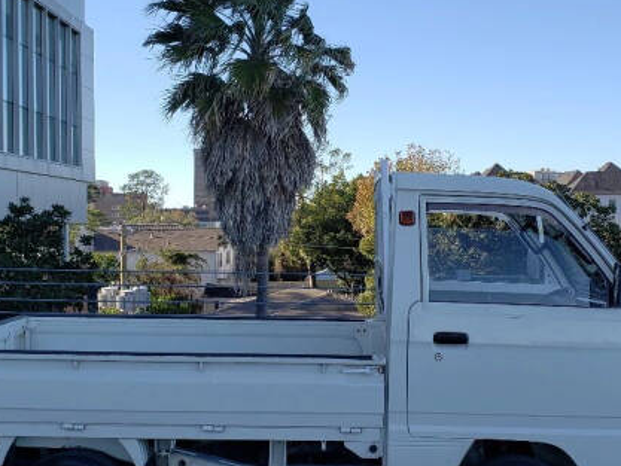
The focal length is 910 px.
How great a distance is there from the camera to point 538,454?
504cm

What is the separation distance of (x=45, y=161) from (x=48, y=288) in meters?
14.6

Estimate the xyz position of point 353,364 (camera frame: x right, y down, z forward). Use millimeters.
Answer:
(230, 688, 4764)

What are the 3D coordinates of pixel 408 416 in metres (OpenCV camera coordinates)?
(0.52, 0.97, 4.79)

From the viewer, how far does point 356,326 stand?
6.34 metres

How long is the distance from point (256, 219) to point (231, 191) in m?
0.68

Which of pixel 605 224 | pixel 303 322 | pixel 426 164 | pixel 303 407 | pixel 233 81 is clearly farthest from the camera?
pixel 426 164

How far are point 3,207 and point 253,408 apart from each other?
18987 millimetres

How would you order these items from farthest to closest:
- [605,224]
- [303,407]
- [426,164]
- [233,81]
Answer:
[426,164] → [605,224] → [233,81] → [303,407]

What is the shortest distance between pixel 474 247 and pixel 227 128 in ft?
36.9

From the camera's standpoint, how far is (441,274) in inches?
198

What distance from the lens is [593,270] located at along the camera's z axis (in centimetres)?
487

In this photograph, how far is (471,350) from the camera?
4.73 m

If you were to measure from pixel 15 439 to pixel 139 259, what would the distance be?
47021 millimetres

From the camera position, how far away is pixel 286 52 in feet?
52.1

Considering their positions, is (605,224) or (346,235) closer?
(605,224)

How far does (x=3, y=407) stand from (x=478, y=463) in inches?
101

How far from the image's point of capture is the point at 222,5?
51.9 ft

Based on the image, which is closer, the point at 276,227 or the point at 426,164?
the point at 276,227

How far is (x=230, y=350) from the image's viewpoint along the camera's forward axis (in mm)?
6209

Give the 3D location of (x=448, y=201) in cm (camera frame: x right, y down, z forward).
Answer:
(77, -17, 501)

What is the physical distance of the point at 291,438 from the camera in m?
4.79
